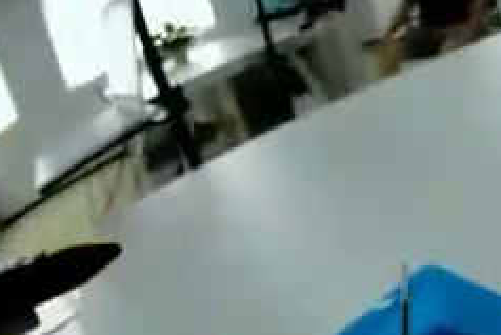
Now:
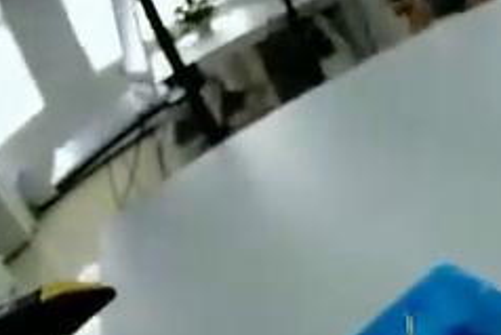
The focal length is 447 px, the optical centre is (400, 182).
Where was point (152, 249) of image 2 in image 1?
[135, 257]
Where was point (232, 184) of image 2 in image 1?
[219, 198]
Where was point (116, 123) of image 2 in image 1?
[94, 140]
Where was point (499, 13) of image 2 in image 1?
[474, 58]
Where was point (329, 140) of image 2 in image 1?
[312, 162]
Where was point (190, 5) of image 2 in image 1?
[169, 32]
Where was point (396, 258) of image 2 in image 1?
[379, 267]
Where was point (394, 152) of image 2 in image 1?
[375, 177]
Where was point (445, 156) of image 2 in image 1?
[423, 182]
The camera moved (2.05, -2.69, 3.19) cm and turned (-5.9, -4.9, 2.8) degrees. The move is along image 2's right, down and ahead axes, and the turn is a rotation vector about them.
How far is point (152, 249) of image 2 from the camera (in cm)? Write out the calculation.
In image 1: (135, 257)
Lens distortion: too large to triangulate
Estimated depth ≈ 50.5 cm
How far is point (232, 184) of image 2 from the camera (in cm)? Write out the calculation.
In image 1: (219, 198)
Lens distortion: too large to triangulate
Estimated depth ≈ 58.2 cm
